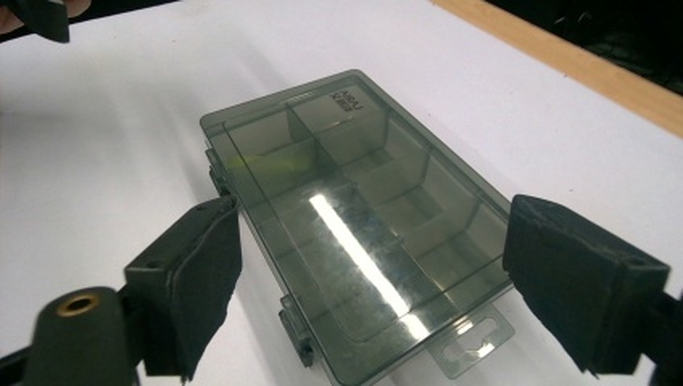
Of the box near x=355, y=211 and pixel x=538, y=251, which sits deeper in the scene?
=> box near x=355, y=211
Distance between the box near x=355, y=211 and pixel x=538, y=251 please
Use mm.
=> 126
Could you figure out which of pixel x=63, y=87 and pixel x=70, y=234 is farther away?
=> pixel x=63, y=87
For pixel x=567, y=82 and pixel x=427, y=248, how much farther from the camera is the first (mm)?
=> 161
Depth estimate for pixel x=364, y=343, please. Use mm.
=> 148
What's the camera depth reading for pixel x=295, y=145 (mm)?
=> 232
